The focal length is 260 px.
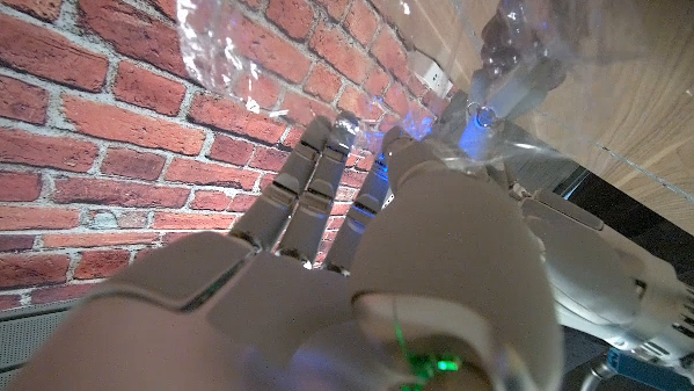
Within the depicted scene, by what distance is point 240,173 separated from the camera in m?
0.615

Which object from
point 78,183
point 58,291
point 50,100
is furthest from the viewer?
point 58,291

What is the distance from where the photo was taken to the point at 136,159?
473mm

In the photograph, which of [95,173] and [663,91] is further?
[95,173]

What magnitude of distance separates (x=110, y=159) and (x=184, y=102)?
15.1 centimetres

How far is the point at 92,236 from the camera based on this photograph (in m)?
0.527

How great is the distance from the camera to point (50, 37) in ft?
1.103

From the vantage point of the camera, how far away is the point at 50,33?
13.14 inches

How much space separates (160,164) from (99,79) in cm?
15.4

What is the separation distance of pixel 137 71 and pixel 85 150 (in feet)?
0.488

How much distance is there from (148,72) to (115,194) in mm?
231

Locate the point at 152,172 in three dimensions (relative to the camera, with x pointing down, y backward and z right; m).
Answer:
(-0.039, -0.503, -0.367)

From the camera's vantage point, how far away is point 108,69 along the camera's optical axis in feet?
1.251

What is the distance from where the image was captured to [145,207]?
54.4 cm

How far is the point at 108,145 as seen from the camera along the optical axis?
17.26 inches

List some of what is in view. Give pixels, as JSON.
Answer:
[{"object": "wrap", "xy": [327, 49]}]

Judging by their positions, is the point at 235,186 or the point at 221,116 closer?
the point at 221,116

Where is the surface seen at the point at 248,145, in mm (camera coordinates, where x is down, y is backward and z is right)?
(-100, -581, -215)
